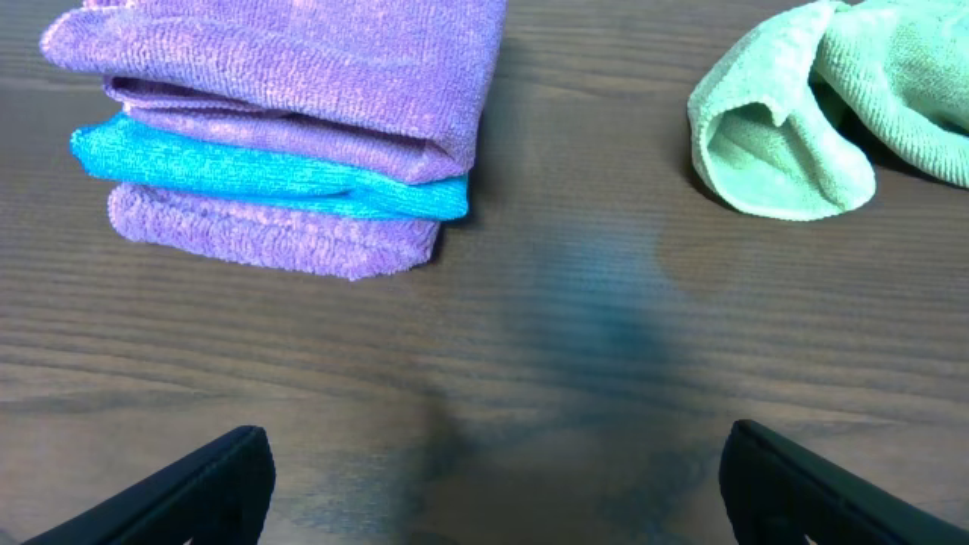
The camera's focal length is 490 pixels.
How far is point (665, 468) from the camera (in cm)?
17.6
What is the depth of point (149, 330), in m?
0.210
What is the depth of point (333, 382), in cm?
19.7
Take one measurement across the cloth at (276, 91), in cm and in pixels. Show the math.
Physical span ≈ 14.1 cm
Opposite edges: (108, 91), (485, 91)
Apparent span = 485 - 108 = 377 px
